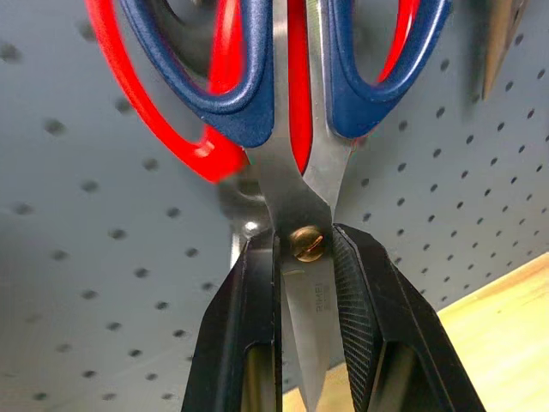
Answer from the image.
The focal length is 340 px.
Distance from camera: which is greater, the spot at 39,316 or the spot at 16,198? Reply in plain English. Looks like the spot at 39,316.
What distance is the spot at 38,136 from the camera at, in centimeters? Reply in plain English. Approximately 11.7 cm.
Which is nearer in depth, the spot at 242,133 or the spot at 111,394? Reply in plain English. Looks like the spot at 242,133.
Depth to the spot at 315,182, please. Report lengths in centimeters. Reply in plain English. 9.1 cm or so.
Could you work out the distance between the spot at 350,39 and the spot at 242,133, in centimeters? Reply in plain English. Close to 3.3 cm.
